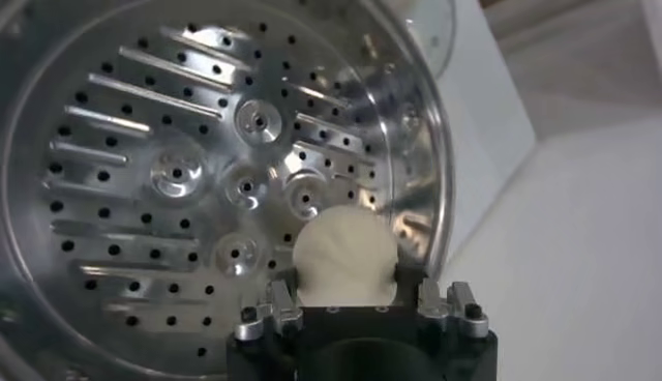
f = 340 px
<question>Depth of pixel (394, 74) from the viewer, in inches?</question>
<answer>10.7 in.</answer>
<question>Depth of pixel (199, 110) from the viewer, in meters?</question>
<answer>0.248 m.</answer>
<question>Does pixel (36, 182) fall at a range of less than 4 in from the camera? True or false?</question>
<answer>False.</answer>
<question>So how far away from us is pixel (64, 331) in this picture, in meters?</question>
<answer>0.208 m.</answer>
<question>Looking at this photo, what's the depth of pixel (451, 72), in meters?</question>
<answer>0.579 m.</answer>
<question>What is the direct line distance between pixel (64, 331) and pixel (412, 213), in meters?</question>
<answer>0.259 m.</answer>
